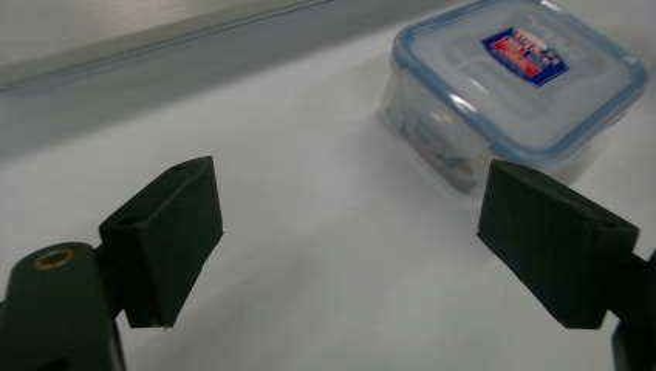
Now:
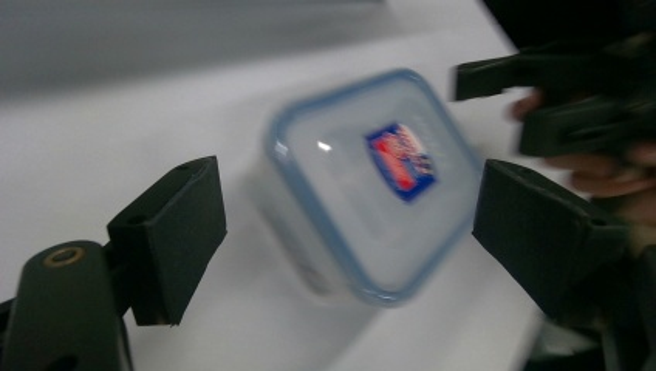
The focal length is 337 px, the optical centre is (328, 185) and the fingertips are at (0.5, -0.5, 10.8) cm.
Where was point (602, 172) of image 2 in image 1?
out of view
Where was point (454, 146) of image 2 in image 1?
[583, 41]
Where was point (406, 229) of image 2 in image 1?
[543, 106]
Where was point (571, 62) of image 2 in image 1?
out of view
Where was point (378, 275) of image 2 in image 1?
[524, 141]
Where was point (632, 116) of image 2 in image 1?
out of view
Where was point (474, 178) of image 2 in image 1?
[617, 64]
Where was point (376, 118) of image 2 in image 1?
[491, 28]
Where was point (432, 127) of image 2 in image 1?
[553, 29]
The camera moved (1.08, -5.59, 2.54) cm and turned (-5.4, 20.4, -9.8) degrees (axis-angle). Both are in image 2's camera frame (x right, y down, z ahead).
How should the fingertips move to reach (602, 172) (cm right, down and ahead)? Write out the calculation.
Match in image 1: out of view, so can't triangulate
Estimated depth: about 20.1 cm
Right of the camera: about 16.6 cm
Down from the camera: about -0.8 cm
From the fingertips = (right, down, depth) - fingertips = (16.6, -0.8, 20.1) - (0.5, -0.5, 10.8) = (16.1, -0.3, 9.3) cm
Between the fingers? no
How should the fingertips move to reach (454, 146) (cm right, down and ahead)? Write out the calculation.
Match in image 1: (583, 41)
Lens distortion: small
With the camera's turn undone = (583, 41) rotated by (5.4, -20.4, 9.8) degrees = (454, 62)
Parallax in y = 62 - 146 = -84 px
Pixels from centre = 62 - 185 = -123 px
Depth = (focal length * move down - pixels from centre * move ahead) / parallax = (337 * (-5.59) - (-123) * 2.54) / (-84) = (-1883.83 - (-312.42)) / (-84) = -1571.41 / (-84) = 18.7 cm
Right of the camera = (x - centre x) * depth / focal length = (454 - 328) * 18.7 / 337 = 7.0 cm
Down from the camera = (y - centre y) * depth / focal length = (146 - 185) * 18.7 / 337 = -2.2 cm
From the fingertips = (right, down, depth) - fingertips = (7.0, -2.2, 18.7) - (0.5, -0.5, 10.8) = (6.5, -1.7, 7.9) cm
Between the fingers? no
